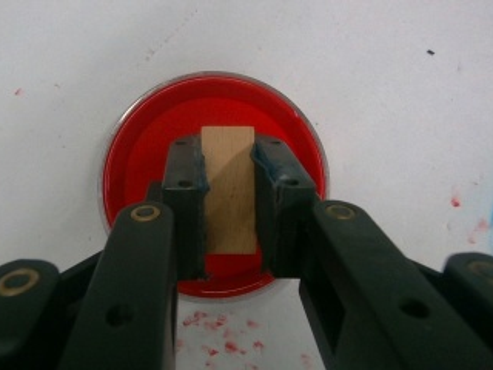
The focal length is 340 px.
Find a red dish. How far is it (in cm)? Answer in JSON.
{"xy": [204, 99], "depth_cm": 11.9}
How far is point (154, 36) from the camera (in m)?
0.133
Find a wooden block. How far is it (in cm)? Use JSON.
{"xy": [227, 142], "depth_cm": 10.1}
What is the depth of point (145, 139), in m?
0.118
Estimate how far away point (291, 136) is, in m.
0.117
